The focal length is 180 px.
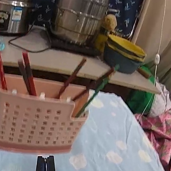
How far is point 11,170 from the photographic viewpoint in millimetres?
294

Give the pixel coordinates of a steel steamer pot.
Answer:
(80, 11)

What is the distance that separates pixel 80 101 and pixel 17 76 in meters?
0.15

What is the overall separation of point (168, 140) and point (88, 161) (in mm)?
802

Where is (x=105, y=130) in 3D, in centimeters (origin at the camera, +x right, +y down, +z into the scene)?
(6.4, 13.2, 52.5)

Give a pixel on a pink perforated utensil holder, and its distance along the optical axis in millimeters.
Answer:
(37, 124), 318 millimeters

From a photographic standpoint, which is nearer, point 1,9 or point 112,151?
point 112,151

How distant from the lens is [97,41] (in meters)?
1.13

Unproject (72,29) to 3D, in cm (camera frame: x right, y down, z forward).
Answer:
(-5.7, -28.4, 87.5)

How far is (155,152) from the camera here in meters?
0.54

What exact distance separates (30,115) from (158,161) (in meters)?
0.43

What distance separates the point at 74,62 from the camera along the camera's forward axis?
2.706 feet

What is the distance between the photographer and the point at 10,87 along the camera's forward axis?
324 mm

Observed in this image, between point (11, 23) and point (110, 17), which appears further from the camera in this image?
point (110, 17)

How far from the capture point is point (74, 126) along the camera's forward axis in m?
0.36

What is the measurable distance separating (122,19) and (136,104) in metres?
0.60

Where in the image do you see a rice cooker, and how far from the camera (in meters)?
(11, 11), 0.791 meters

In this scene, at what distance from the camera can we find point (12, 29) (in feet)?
2.79

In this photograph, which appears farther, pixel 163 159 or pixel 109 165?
pixel 163 159

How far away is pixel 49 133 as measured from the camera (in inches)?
13.61
